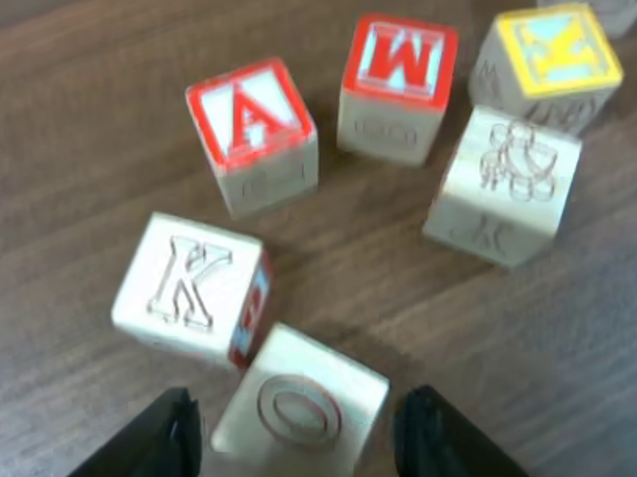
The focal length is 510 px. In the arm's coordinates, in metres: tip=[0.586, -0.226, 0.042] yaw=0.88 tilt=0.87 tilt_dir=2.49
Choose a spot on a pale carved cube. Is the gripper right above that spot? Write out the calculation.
Pale carved cube: at (506, 185)
Spot straight below the gripper: (304, 421)
Gap right in the picture: about 0.055 m
Gap up in the picture: about 0.061 m
Picture right, in the arm's axes = (cos(yaw), sin(yaw)) = (cos(0.88), sin(0.88)) = (0.637, 0.771)
Picture up, in the arm's axes = (-sin(yaw), cos(yaw)) = (-0.771, 0.637)
Move = gap right * picture right + gap up * picture up = 0.055 * (0.637, 0.771) + 0.061 * (-0.771, 0.637) = (-0.012, 0.081) m
Target = tip + move = (0.586, -0.226) + (-0.012, 0.081) = (0.574, -0.145) m
Distance to move = sqrt((-0.012)^2 + 0.081^2) = 0.082 m
Lined up (within 0.02 m)? 0.082 >= 0.02, so no
